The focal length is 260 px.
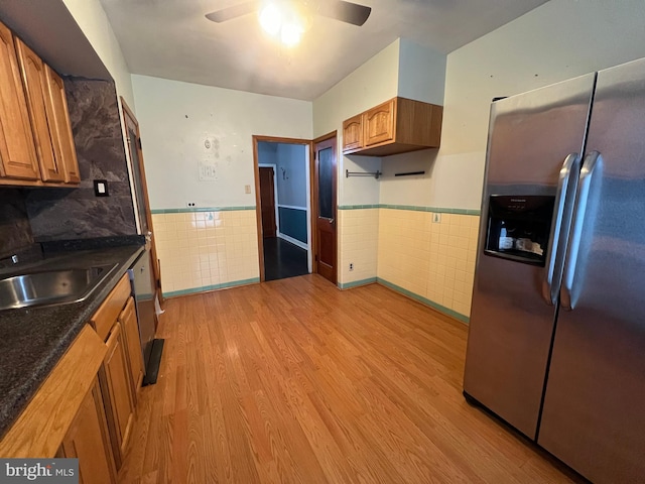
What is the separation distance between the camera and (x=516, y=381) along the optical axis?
138cm

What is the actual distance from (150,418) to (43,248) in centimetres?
153

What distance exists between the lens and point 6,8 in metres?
1.19

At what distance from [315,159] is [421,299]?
7.82ft

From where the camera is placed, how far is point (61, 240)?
1997mm

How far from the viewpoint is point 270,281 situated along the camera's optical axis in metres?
3.82

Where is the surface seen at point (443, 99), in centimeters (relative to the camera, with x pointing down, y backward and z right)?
(-140, -256, 119)

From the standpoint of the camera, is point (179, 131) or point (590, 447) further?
point (179, 131)

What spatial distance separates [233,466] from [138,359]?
870mm

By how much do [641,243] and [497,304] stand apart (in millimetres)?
601

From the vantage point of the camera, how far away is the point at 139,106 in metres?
2.87

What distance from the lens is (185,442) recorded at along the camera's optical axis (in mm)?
1406

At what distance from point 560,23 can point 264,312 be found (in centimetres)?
336

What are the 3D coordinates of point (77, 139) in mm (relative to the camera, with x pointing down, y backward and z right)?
(-757, -1935, -1815)

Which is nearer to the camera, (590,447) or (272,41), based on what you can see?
(590,447)

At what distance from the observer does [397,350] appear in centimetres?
218

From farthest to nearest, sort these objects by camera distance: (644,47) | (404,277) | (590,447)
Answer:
(404,277)
(644,47)
(590,447)

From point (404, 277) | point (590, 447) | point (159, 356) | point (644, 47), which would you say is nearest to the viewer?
point (590, 447)

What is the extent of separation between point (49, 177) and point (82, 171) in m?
0.55

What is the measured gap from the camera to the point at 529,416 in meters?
1.34

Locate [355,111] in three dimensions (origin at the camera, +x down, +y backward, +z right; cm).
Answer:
(-145, -291, 36)

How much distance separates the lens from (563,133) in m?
1.12

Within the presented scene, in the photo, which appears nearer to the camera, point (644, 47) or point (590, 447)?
point (590, 447)
